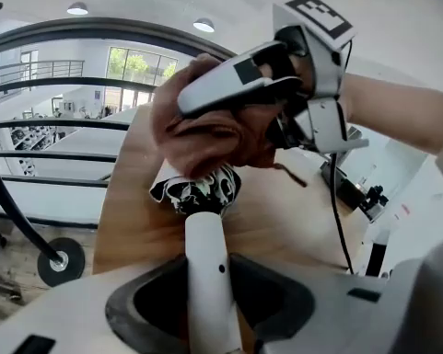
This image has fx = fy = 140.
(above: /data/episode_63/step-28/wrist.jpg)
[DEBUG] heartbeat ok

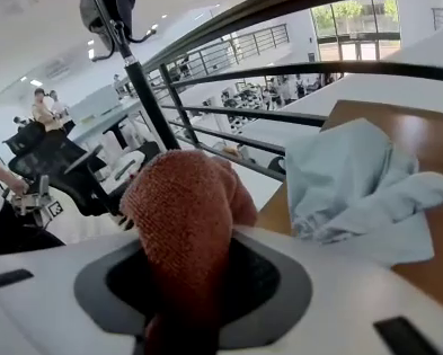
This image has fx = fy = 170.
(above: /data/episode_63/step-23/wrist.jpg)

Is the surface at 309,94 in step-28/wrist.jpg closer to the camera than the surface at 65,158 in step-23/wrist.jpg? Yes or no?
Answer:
Yes
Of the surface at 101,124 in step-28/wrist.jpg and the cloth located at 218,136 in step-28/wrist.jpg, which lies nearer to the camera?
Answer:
The cloth located at 218,136 in step-28/wrist.jpg
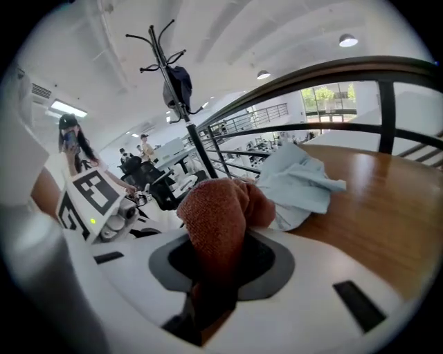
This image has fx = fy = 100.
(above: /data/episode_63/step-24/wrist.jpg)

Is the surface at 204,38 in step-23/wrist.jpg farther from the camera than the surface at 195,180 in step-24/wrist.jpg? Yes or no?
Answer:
No
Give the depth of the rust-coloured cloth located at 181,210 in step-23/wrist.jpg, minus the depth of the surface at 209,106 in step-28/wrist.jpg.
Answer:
-46 mm
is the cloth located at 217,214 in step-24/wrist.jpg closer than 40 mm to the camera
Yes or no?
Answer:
No
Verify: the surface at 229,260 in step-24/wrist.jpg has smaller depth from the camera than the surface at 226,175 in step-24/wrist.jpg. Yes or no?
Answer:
Yes
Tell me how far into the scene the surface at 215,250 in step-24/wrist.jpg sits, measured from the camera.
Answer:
68 mm
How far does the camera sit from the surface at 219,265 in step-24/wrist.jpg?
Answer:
68 mm
